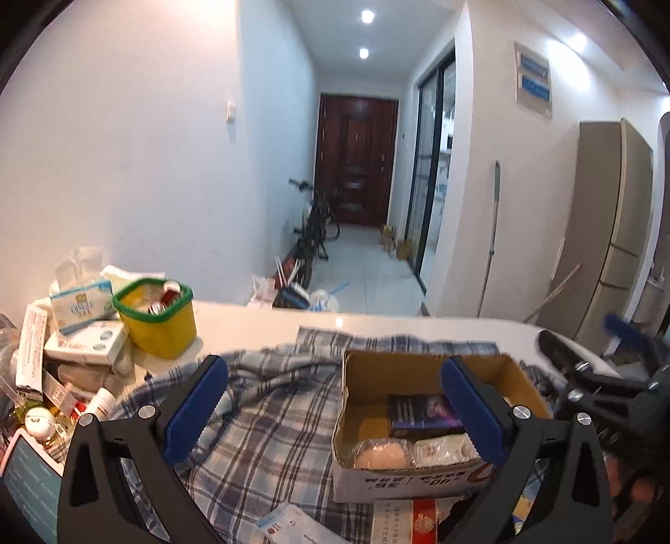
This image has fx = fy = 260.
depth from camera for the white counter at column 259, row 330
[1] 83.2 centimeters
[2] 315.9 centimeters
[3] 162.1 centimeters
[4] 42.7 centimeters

4

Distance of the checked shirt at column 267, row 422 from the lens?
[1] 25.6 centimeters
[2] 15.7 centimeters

1

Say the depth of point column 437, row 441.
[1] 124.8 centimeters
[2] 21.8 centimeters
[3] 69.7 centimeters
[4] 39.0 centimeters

2

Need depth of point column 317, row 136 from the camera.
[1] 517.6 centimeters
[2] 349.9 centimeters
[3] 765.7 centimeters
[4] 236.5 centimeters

2

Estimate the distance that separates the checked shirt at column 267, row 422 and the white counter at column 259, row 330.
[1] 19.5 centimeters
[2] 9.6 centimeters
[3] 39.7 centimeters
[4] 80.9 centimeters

1

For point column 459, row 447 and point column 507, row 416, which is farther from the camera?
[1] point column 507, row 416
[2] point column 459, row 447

2

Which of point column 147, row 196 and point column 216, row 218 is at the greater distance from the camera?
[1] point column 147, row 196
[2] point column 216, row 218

2

